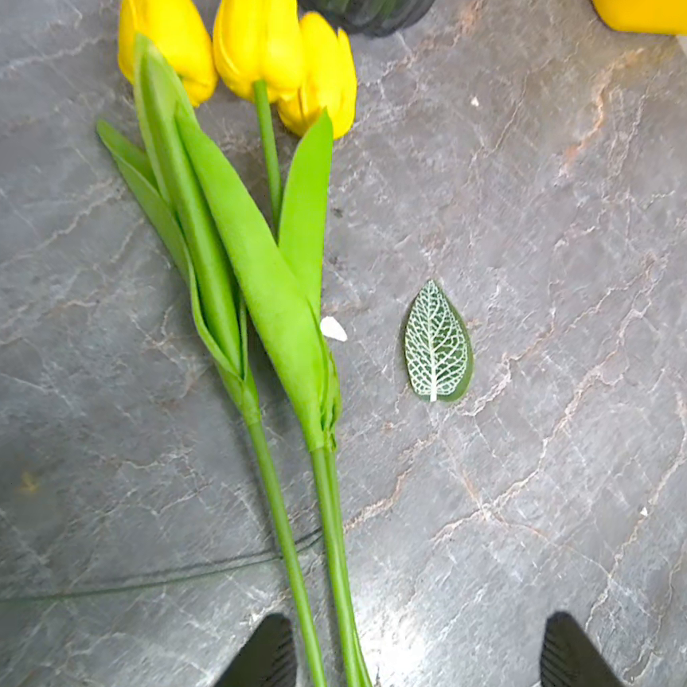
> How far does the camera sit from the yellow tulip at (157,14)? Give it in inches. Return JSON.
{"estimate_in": 7.2}
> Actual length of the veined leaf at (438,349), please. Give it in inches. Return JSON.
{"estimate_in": 2.1}
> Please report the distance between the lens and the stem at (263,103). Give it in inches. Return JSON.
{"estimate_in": 7.6}
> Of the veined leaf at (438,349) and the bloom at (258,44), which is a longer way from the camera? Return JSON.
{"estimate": "veined leaf"}
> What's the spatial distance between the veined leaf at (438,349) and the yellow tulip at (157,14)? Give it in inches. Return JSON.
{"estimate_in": 6.3}
